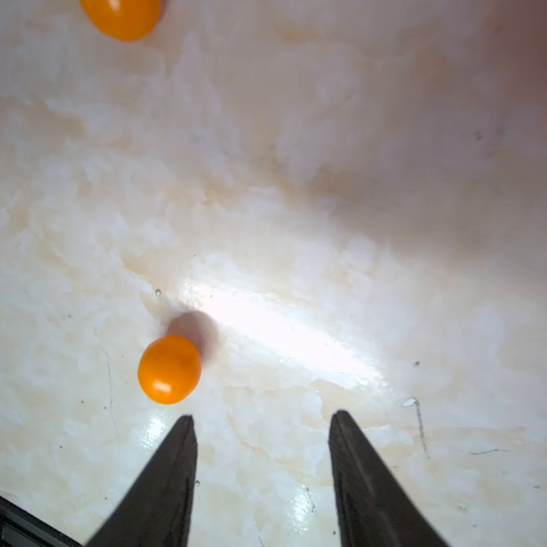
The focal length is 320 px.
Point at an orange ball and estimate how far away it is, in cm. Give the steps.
Position in the image: (169, 364)
Endpoints: (147, 347), (191, 391)
Size in the image = √((191 − 147)² + (391 − 347)²) = 62 px
True size ≈ 3.1 cm
Distance = focal length × true size / size in the image = 320 × 3.1 / 62 = 16.0 cm
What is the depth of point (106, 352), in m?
0.199
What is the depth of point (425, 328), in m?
0.151
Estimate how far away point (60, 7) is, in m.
0.152
